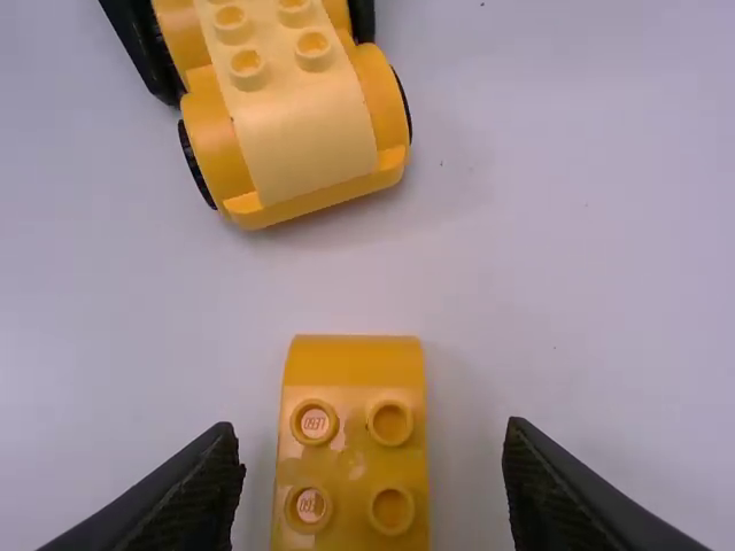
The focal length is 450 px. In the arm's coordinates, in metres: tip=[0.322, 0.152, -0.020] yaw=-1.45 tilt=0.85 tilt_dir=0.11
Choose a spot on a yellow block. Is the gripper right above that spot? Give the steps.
Yellow block: at (350, 493)
Going straight down, the gripper lands at: (372, 445)
Gap right in the picture: about -0.004 m
Gap up in the picture: about -0.009 m
Picture right, in the arm's axes = (cos(yaw), sin(yaw)) = (cos(-1.45), sin(-1.45)) = (0.121, -0.993)
Picture up, in the arm's axes = (-sin(yaw), cos(yaw)) = (0.993, 0.121)
Move = gap right * picture right + gap up * picture up = -0.004 * (0.121, -0.993) + (-0.009) * (0.993, 0.121) = (-0.009, 0.003) m
Goal = tip + move = (0.322, 0.152) + (-0.009, 0.003) = (0.313, 0.155) m
Distance to move = sqrt((-0.009)^2 + 0.003^2) = 0.009 m
Lined up (within 0.02 m)? 0.009 < 0.02, so yes
